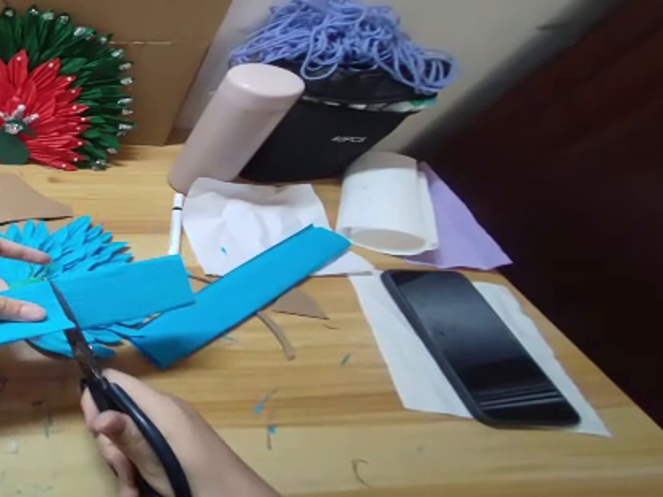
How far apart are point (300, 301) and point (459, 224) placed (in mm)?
221

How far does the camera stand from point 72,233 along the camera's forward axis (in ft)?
1.40

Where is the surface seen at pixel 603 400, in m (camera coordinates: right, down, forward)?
(0.170, 0.144, 0.593)

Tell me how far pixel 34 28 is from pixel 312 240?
1.196 feet

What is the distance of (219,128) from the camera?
0.46 meters

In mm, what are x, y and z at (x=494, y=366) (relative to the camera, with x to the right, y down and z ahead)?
(145, 162, 776)

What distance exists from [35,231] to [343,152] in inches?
14.43

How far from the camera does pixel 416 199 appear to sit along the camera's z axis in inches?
24.43

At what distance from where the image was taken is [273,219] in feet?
1.84

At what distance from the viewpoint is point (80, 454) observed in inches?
12.99

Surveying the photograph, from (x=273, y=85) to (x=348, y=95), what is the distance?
0.10 meters

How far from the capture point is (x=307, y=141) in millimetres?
622

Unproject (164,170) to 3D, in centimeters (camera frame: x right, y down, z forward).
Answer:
(-14.6, -10.3, 54.9)

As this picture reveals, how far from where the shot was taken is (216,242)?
509 mm

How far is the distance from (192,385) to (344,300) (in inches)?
7.06

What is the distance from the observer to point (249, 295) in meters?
0.48

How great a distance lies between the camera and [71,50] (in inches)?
15.73
